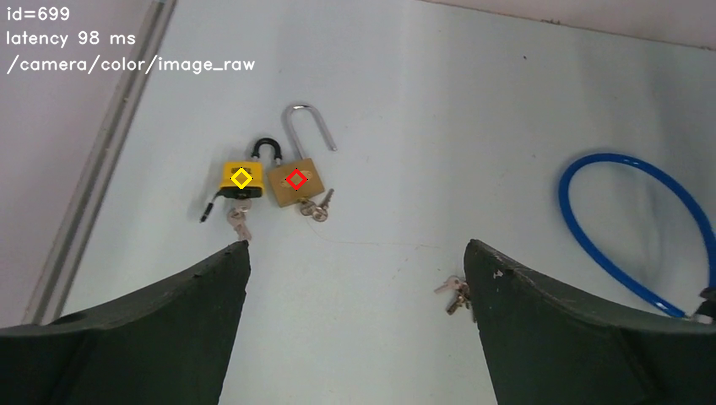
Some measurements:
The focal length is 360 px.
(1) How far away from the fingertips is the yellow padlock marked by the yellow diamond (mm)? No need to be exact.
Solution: 294 mm.
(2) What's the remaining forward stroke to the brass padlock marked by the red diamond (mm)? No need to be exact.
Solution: 216 mm.
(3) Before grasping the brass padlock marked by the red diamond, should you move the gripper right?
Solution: Nope.
